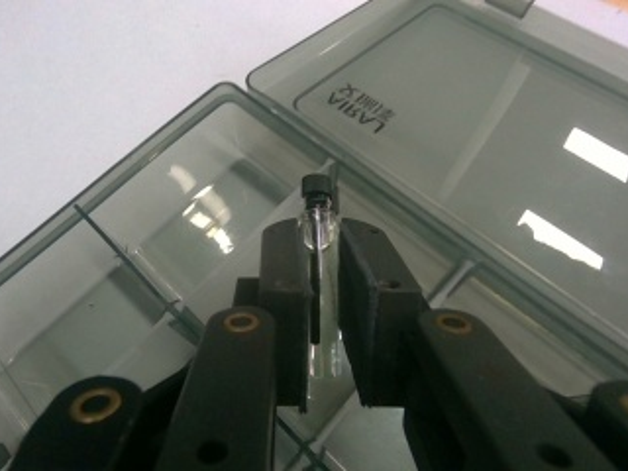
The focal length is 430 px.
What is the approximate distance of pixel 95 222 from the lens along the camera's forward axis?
0.403 ft

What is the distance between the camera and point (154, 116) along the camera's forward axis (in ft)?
0.620

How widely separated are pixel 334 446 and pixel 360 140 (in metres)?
0.114

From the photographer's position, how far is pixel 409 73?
19.5 cm

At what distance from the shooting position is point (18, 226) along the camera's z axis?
0.165m

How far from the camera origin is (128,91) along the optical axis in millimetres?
195

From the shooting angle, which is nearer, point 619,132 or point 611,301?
point 611,301

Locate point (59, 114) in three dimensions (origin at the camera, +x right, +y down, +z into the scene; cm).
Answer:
(-11.8, -5.6, 18.9)

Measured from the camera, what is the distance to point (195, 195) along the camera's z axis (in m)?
0.172

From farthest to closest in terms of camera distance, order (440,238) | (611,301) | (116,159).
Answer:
1. (116,159)
2. (611,301)
3. (440,238)

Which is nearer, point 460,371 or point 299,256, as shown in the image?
point 460,371

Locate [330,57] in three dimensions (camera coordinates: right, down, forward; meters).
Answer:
(0.007, -0.078, 0.188)

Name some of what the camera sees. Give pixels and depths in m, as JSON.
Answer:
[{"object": "hinged lid", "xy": [501, 148], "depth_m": 0.184}, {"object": "black cap", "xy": [316, 187], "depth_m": 0.094}]

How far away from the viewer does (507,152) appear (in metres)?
0.183

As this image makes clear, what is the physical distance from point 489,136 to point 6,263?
18.4 cm

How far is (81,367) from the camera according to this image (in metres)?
0.142

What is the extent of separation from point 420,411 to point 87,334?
124 millimetres

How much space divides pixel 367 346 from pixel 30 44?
23.5 cm
